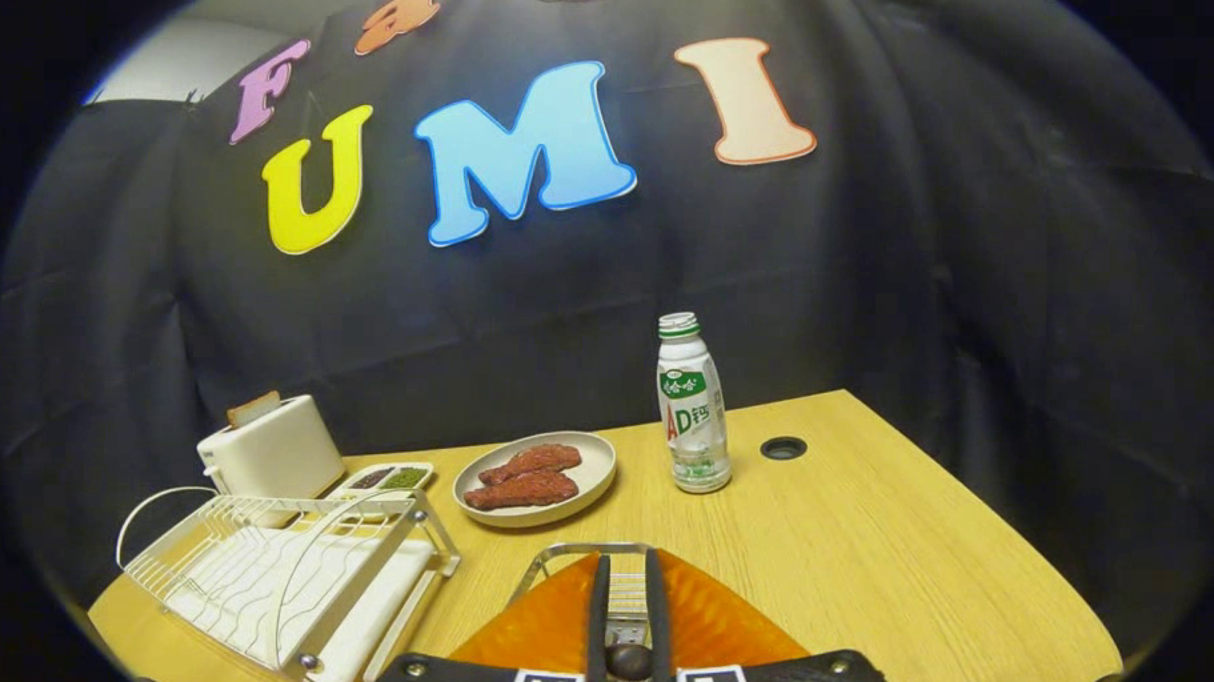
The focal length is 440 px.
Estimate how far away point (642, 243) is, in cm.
60.2
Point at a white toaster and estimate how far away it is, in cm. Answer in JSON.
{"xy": [271, 450], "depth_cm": 45.5}
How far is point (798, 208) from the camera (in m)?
0.568
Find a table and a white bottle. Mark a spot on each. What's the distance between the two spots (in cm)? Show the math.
Table: at (913, 582), depth ≈ 23.2 cm
White bottle: at (692, 406), depth ≈ 39.8 cm
Gap across the image ≈ 20.0 cm
Depth gap = 39.8 - 23.2 = 16.6 cm
Straight-line distance = √(gap across the image² + depth gap²) = √(20.0² + 16.6²) = 26.0 cm
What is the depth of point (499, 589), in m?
0.322
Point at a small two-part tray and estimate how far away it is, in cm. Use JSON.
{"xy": [388, 474], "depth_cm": 57.9}
